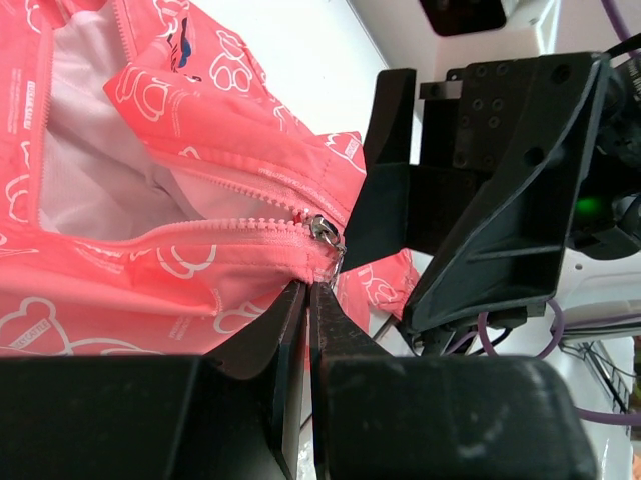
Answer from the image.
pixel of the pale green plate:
No pale green plate in this image
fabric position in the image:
column 290, row 256
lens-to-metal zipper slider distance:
15.2 centimeters
